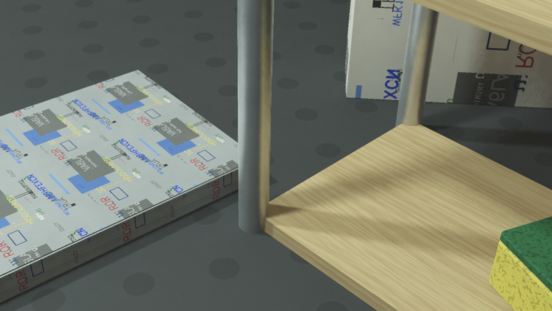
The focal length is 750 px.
Q1. Please report the distance between the lens and the spot at column 365, row 258. Report lengths in centimeters.
A1. 46.1cm

Q2. Compute the depth of the spot at column 366, row 267 in camera coordinates. Report lengths in centimeters.
A2. 45.5cm

Q3. Which sits in front relative to the camera, the spot at column 536, row 135 or the spot at column 145, row 228?
A3. The spot at column 145, row 228

Q4. how far the spot at column 536, row 135 from the spot at column 318, row 187
Report lengths in centimeters.
A4. 20.0cm

Q5. Find the distance between the spot at column 365, row 258 and the spot at column 102, row 245. Report lengths in centimeters.
A5. 16.5cm

Q6. how far is the spot at column 145, row 228 from the spot at column 421, row 308 in real life
Report lengths in centimeters.
A6. 18.4cm

Q7. distance camera the spot at column 318, row 187
Report lengths in centimeters.
A7. 51.9cm

Q8. Need depth of the spot at column 102, row 245 from the camera. Report lengths in centimeters.
A8. 47.1cm

